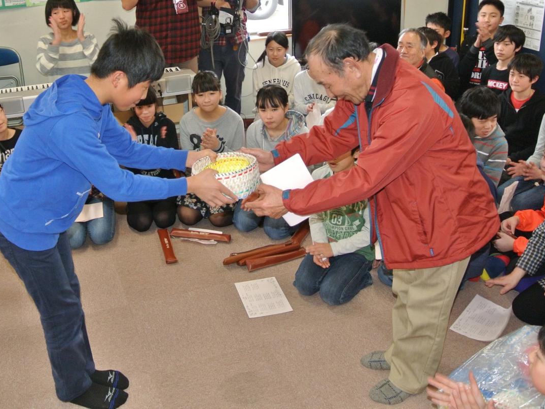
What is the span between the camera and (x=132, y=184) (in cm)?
187

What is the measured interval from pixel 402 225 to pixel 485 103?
1.77 meters

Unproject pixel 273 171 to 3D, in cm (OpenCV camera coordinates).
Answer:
(0, -13, 223)

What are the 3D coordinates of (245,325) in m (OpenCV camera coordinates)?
(-0.13, 0.58, 2.73)

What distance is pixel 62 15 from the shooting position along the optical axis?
14.2 feet

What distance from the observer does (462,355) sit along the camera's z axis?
248cm

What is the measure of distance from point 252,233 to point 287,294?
0.76 meters

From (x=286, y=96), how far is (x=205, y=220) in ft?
3.21

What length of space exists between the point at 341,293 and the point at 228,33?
2.98 m

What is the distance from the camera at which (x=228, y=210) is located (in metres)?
3.68

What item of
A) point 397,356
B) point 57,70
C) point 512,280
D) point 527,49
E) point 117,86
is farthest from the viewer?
point 527,49

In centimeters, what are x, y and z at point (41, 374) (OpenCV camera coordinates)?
(-98, 72, 246)

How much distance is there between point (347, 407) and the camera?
2217mm

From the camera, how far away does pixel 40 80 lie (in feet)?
16.9

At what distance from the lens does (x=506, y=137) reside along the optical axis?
407 centimetres

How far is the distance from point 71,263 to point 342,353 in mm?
1205

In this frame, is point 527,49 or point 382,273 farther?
point 527,49

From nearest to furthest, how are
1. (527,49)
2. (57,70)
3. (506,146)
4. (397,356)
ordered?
(397,356), (506,146), (57,70), (527,49)

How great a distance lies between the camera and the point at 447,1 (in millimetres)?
6192

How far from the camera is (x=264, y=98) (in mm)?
3594

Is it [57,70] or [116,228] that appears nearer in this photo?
[116,228]

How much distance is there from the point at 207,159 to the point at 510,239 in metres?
1.71

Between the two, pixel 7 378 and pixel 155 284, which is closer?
pixel 7 378
